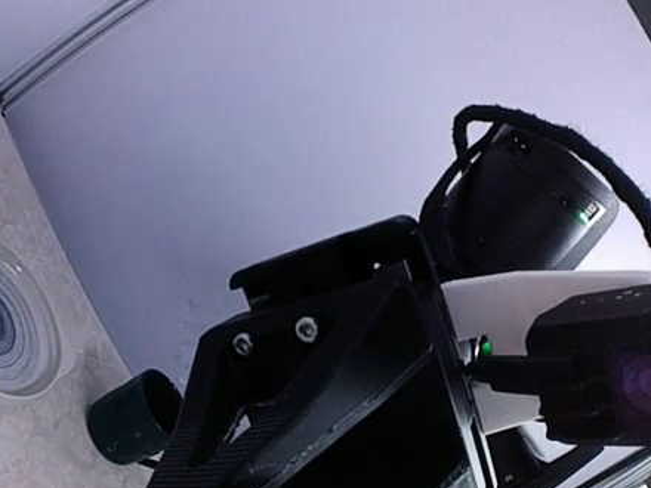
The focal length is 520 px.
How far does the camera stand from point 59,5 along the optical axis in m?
0.615

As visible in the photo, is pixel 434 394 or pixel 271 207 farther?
pixel 271 207

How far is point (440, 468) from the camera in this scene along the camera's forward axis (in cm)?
12.9

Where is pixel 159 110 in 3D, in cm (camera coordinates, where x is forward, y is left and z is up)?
(72.3, 24.0, 19.8)

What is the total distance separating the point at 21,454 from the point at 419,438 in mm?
412

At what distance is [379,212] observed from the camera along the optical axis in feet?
2.332

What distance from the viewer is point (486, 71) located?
0.697 meters

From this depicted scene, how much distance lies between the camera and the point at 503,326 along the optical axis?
0.474 feet

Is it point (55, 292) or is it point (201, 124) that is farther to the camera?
point (201, 124)

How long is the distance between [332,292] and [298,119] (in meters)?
0.611

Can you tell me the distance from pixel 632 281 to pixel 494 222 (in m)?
0.081

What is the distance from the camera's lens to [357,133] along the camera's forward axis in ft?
2.326

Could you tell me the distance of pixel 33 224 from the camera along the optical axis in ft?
1.989

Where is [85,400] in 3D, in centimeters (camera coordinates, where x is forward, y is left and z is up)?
(52.6, 27.0, -17.3)

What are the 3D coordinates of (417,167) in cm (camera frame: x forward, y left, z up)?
(70.6, -12.7, 10.5)

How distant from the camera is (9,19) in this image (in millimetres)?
571

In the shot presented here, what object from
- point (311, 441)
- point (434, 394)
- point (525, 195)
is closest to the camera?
point (311, 441)

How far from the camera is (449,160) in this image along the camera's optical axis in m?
0.704

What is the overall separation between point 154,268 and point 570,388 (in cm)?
69.0

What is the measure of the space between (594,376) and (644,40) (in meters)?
0.807

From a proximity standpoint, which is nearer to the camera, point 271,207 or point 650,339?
point 650,339

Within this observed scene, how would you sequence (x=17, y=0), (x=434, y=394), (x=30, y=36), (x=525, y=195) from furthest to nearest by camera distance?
(x=30, y=36), (x=17, y=0), (x=525, y=195), (x=434, y=394)

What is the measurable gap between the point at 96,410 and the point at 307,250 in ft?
1.540
